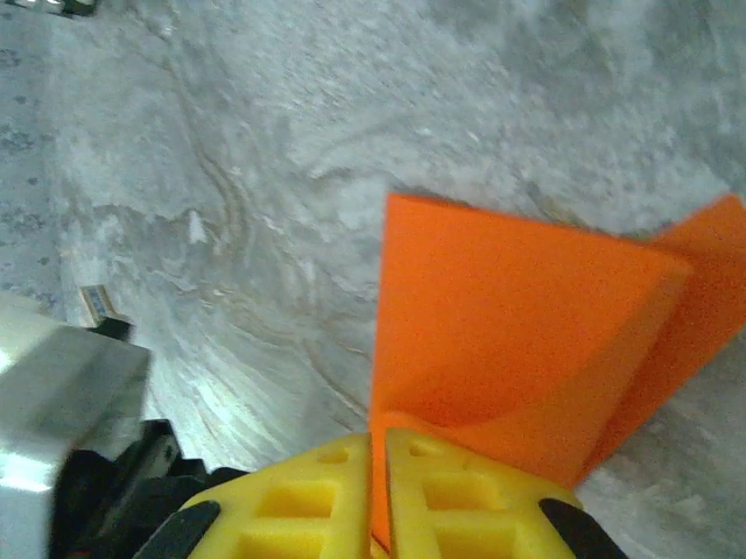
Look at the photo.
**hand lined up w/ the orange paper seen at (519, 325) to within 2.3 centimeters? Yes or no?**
No.

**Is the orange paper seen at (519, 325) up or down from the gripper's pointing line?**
Up.

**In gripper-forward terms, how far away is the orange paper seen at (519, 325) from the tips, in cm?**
1.2 centimeters.

